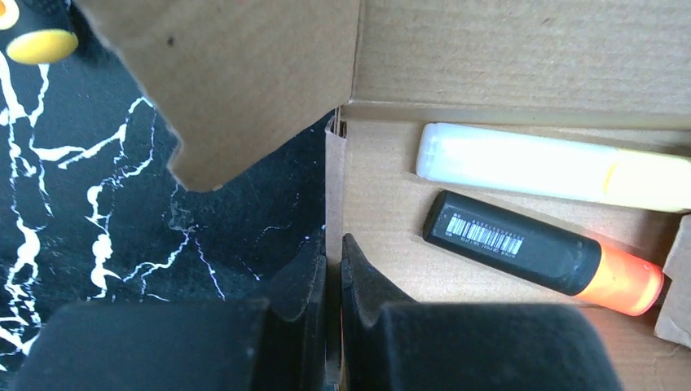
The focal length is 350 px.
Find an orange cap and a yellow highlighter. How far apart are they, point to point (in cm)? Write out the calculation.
Orange cap: pixel (625, 287), depth ≈ 15.0 cm
Yellow highlighter: pixel (473, 156), depth ≈ 14.1 cm
Gap in the image plane ≈ 8.8 cm
Depth gap = 15.0 - 14.1 = 0.9 cm
Distance = sqrt(gap in the image plane^2 + depth gap^2) = sqrt(8.8^2 + 0.9^2) = 8.8 cm
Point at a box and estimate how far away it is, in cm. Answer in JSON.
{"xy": [562, 68], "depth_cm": 13.6}
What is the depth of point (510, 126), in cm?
14.8
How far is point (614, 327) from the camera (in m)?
0.17
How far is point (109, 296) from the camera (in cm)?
17.2
